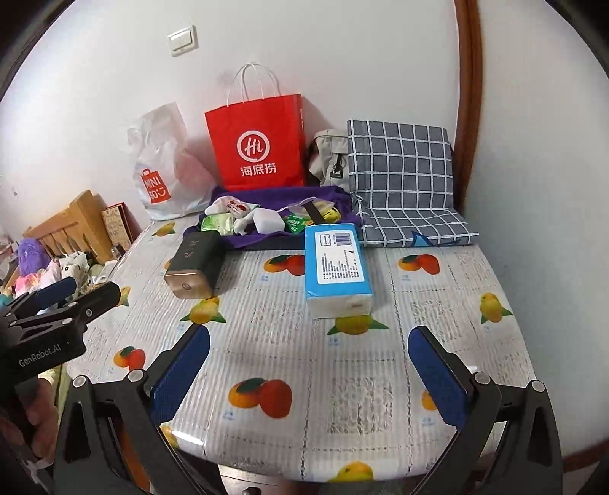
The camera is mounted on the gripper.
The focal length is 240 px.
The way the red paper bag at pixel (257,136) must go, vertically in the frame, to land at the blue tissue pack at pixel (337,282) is down.
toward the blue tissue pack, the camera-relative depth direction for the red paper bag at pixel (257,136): closer
